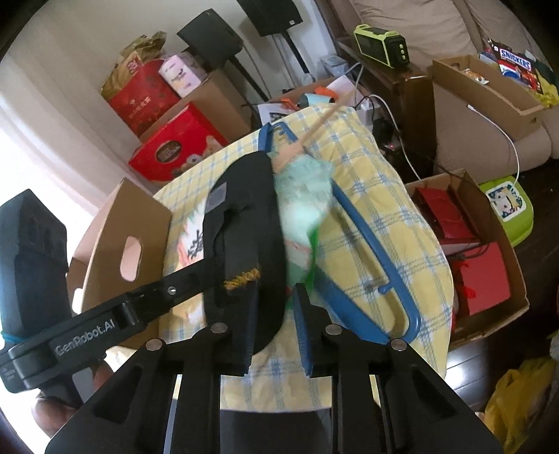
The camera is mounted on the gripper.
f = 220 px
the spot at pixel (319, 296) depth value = 16.4 centimeters.
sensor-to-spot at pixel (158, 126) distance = 64.4 centimeters.
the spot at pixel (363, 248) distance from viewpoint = 17.2 centimeters.
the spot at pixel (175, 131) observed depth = 60.4 centimeters.
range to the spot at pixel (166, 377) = 5.7 centimeters.
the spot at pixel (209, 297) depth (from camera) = 16.9 centimeters.
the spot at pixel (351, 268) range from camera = 17.0 centimeters.
